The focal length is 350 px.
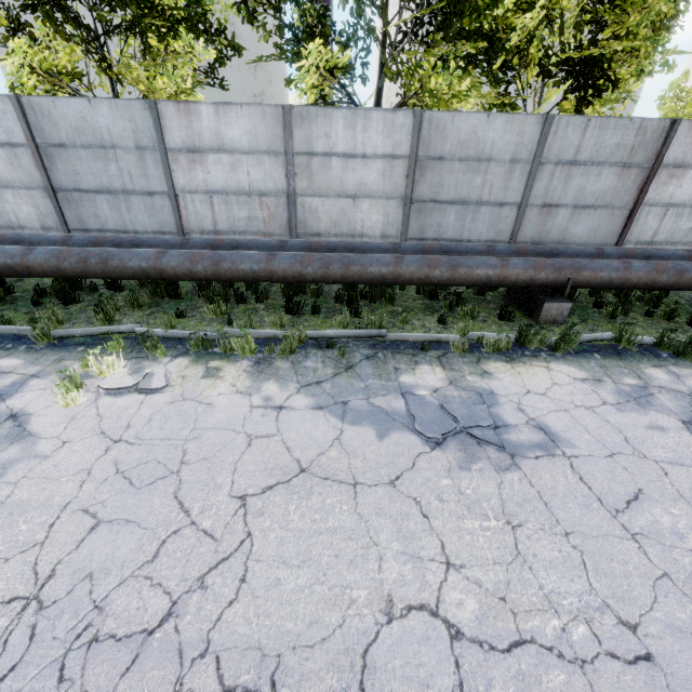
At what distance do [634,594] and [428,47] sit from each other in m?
12.9

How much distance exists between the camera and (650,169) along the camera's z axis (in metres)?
8.30

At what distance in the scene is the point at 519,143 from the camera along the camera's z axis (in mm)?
7949

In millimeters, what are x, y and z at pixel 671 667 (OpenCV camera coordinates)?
(2387, 2355, 2533)

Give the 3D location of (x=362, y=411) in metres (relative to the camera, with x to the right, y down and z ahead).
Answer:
(0.23, 0.90, 4.77)

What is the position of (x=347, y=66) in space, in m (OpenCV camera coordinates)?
(0.05, -8.02, 9.92)

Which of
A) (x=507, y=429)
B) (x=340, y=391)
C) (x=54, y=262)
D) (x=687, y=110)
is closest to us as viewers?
(x=507, y=429)

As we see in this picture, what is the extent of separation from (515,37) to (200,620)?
12752 mm

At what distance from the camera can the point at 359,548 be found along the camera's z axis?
319 centimetres

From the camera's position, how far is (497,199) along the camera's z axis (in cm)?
862

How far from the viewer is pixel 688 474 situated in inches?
158

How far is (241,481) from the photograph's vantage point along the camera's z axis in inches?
148

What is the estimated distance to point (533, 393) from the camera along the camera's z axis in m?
5.22

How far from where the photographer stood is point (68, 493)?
3586 mm

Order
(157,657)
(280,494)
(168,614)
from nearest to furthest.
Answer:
(157,657) → (168,614) → (280,494)

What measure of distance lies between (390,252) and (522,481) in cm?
498

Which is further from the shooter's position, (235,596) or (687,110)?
(687,110)

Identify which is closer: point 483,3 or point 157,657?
point 157,657

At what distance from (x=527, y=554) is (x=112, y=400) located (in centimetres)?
530

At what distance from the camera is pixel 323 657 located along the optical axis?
252cm

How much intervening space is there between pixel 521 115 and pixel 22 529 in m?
10.7

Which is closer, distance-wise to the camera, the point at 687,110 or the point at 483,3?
the point at 483,3

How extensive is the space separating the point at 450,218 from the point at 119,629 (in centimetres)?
936
